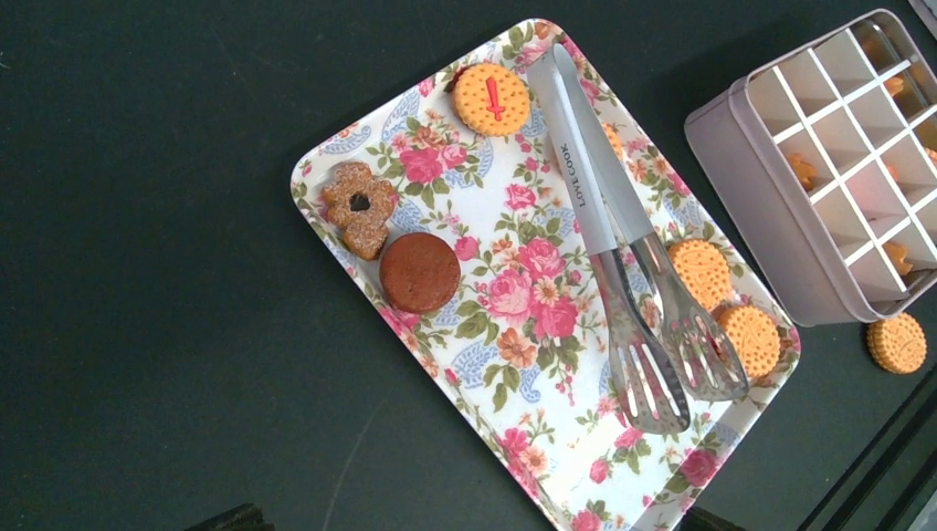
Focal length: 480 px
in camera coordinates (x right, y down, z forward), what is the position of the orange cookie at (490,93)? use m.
0.011, -0.108, 0.296
